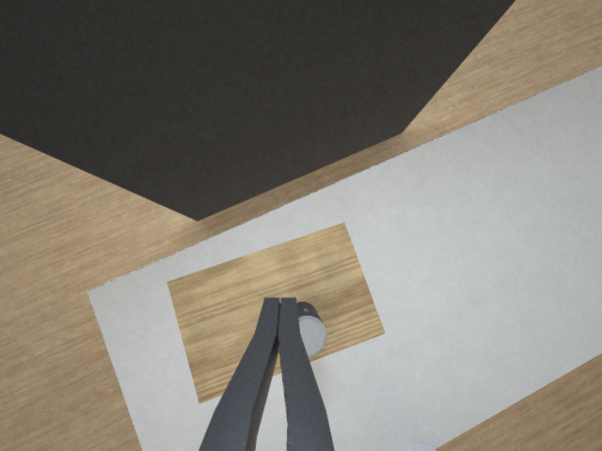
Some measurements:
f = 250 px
Need depth of the can from the camera. Measure in inches. Reply in plain English.

Looks like 13 inches.

Need depth of the point at x=345, y=305 from the camera. Measure in inches. Reply in plain English.

Looks like 19 inches.

Need depth of the point at x=216, y=260 from the camera. Measure in inches. Reply in plain English.

Looks like 19 inches.

Need depth of the point at x=300, y=221 from the camera. Measure in inches. Reply in plain English.

Looks like 19 inches.

What's the lateral misalignment of the can relative to the jaws (inches)? Reply in plain English.

My estimate is 1 inch to the right.

left shift needed to align gripper with the point at x=345, y=305?

no

I need to center on the point at x=216, y=260. Shift left or right? Reply in plain English.

Going by the photo, left.

Verify: TCP axis passes within 2 inches of the point at x=300, y=221.

no

